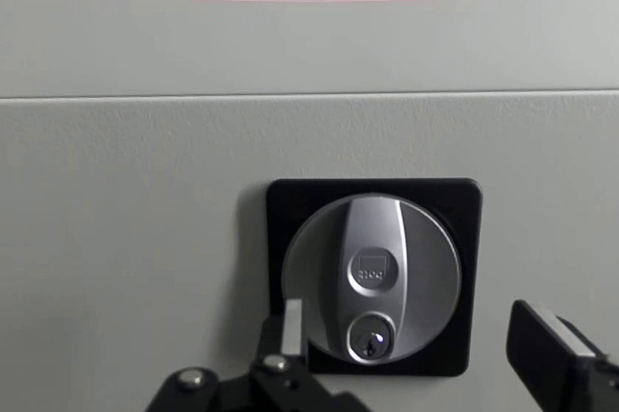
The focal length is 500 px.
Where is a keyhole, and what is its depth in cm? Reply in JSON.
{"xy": [372, 347], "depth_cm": 22.0}
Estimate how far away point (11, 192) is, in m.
0.238
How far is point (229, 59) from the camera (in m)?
0.243
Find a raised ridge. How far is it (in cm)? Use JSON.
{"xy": [373, 221], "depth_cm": 21.5}
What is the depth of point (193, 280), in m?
0.241
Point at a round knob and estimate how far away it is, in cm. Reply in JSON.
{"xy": [373, 275], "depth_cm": 21.6}
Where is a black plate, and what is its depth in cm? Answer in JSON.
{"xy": [451, 355], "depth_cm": 23.3}
